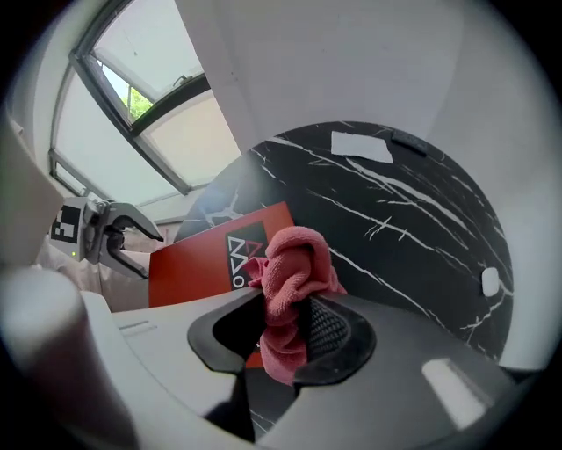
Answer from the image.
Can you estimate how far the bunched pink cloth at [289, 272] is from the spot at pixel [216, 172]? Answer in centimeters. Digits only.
133
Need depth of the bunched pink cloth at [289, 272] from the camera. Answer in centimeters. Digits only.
9
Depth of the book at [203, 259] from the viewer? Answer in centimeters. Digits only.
15
